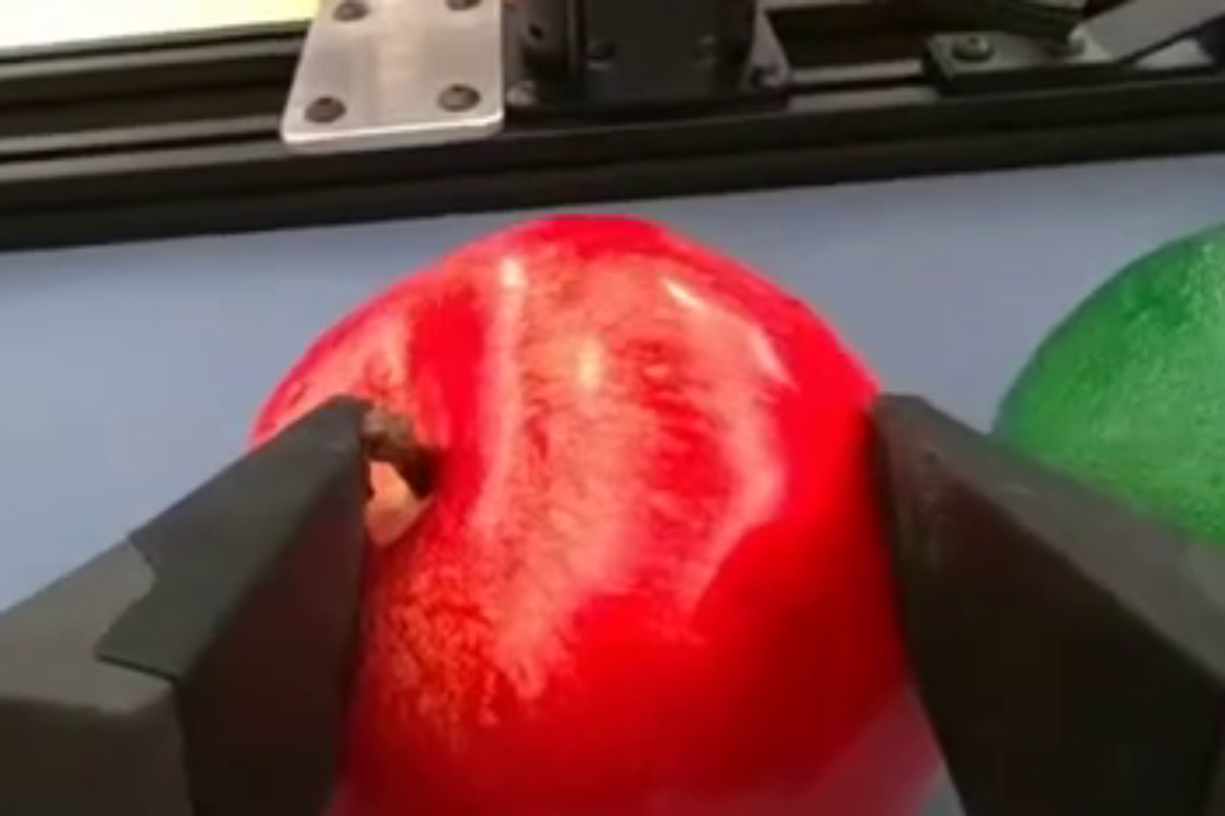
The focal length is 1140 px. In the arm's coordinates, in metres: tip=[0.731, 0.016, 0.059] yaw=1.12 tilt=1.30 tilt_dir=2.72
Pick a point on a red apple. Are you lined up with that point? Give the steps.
Red apple: pixel (635, 712)
Spot straight below the gripper: (615, 465)
Gap right in the picture ≈ 0.000 m
Gap up in the picture ≈ -0.029 m
Picture right, in the arm's axes = (cos(yaw), sin(yaw)) = (cos(1.12), sin(1.12)) = (0.436, 0.900)
Picture up, in the arm's axes = (-sin(yaw), cos(yaw)) = (-0.900, 0.436)
Move = gap right × picture right + gap up × picture up = 0.000 × (0.436, 0.900) + (-0.029) × (-0.900, 0.436) = (0.026, -0.013) m
New position = tip + move = (0.731, 0.016) + (0.026, -0.013) = (0.757, 0.003) m
Distance to move = √(0.026² + (-0.013)²) = 0.029 m
Lined up (within 0.02 m)? 0.029 ≥ 0.02, so no
